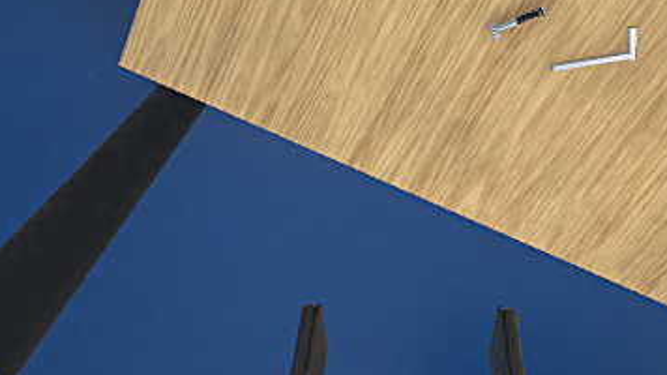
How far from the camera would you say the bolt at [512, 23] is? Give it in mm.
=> 374 millimeters.
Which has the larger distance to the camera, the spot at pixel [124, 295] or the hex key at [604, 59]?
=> The spot at pixel [124, 295].
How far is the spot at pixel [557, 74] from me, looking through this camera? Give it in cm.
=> 40.0 centimeters.
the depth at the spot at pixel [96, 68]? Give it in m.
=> 1.151 meters.
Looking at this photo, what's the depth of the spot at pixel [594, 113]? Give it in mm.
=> 413 millimeters.
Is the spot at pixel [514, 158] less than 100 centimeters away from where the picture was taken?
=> Yes.
